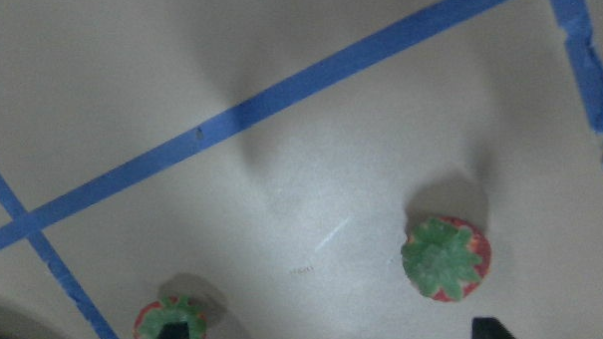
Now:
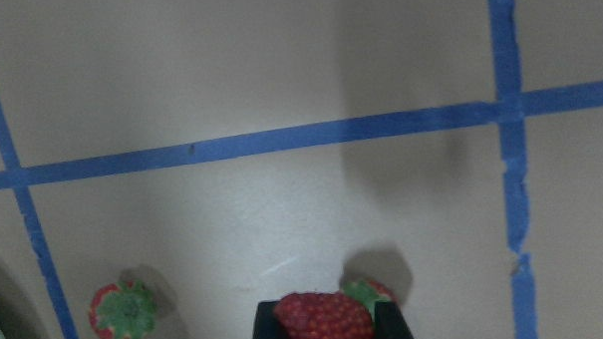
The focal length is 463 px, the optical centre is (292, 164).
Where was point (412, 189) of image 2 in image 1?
[460, 97]
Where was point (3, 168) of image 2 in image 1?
[9, 219]
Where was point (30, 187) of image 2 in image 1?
[44, 231]
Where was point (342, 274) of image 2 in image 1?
[406, 220]
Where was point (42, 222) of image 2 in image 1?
[68, 264]
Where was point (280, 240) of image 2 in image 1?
[327, 203]
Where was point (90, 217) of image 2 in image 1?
[115, 243]
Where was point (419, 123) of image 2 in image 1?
[447, 16]
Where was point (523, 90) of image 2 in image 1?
out of view
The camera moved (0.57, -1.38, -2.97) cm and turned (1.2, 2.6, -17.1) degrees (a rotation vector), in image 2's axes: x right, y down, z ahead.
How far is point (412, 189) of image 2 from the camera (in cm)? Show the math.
In image 1: (460, 97)
Lens distortion: small
Without the rotation = (460, 97) rotated by (-1.2, -2.6, 17.1) degrees = (447, 156)
Disparity in x = 447 - 412 = 35 px
Pixels from centre = 447 - 292 = 155 px
Depth = (focal length * move right - pixels from centre * move ahead) / disparity = (463 * 0.57 - 155 * (-2.97)) / 35 = (263.91 - (-460.35)) / 35 = 724.26 / 35 = 20.7 cm
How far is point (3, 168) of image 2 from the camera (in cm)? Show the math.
In image 1: (9, 219)
Lens distortion: small
Without the rotation = (9, 219) rotated by (-1.2, -2.6, 17.1) degrees = (-26, 139)
Disparity in x = -26 - 3 = -29 px
Pixels from centre = -26 - 292 = -318 px
Depth = (focal length * move right - pixels from centre * move ahead) / disparity = (463 * 0.57 - (-318) * (-2.97)) / (-29) = (263.91 - 944.46) / (-29) = -680.55 / (-29) = 23.5 cm
